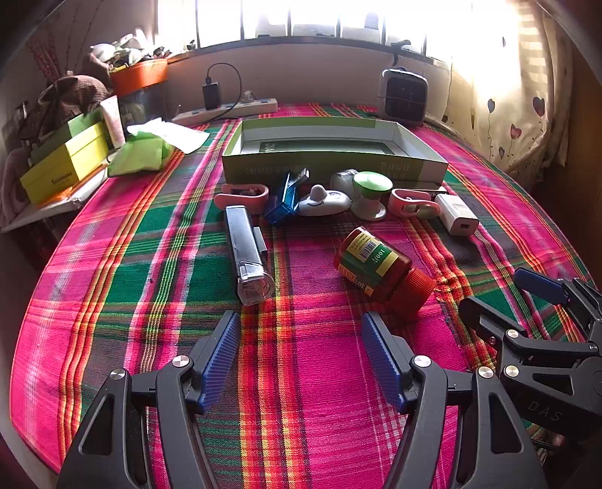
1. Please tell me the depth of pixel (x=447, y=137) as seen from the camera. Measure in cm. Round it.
43
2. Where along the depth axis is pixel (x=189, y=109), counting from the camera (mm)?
568
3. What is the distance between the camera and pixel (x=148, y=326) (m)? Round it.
0.12
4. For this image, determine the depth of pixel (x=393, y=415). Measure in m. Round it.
0.09
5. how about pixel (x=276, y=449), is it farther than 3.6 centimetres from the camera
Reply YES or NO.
YES
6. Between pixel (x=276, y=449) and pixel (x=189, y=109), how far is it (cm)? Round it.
82
